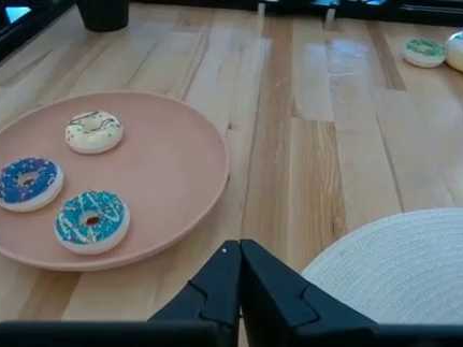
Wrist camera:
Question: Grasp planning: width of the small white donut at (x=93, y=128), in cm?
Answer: 4.8 cm

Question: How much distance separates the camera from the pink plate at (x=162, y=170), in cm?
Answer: 29.4 cm

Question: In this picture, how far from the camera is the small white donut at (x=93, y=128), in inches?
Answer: 12.0 in

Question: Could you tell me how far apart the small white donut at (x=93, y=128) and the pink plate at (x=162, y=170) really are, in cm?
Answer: 7.3 cm

